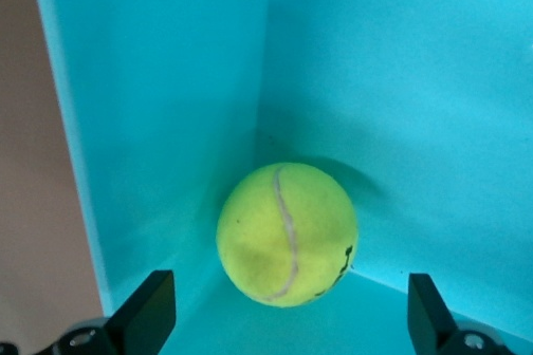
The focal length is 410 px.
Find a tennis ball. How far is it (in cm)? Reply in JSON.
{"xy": [286, 234], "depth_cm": 16.4}
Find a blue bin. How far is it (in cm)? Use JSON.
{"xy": [172, 38], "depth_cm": 13.0}
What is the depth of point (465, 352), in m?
0.101
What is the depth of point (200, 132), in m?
0.165
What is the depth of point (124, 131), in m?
0.125
